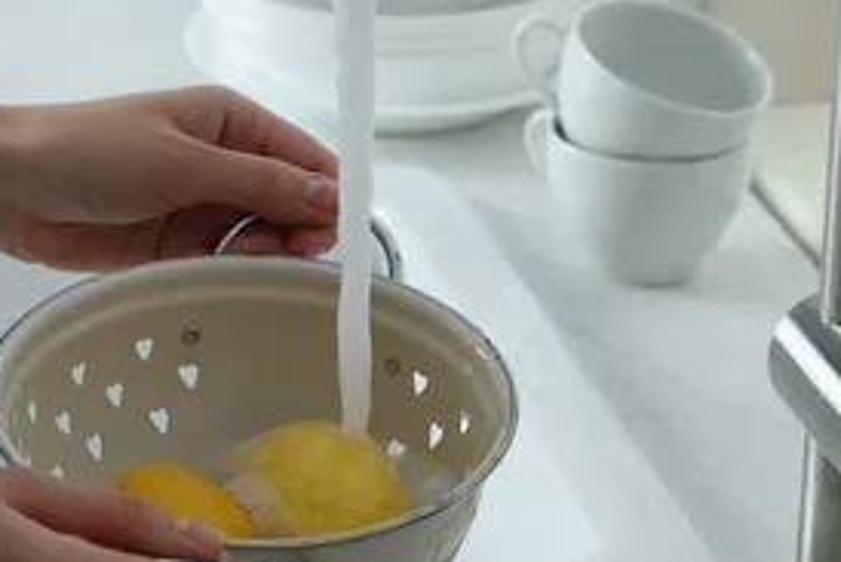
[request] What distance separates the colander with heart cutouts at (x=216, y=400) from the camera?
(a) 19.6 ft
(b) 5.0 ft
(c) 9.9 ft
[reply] b
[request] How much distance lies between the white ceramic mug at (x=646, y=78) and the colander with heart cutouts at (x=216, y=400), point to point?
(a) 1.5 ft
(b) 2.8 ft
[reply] a
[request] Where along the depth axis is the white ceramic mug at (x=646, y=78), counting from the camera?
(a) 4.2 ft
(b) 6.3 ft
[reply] b
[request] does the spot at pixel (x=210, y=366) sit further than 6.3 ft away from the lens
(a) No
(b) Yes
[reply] a
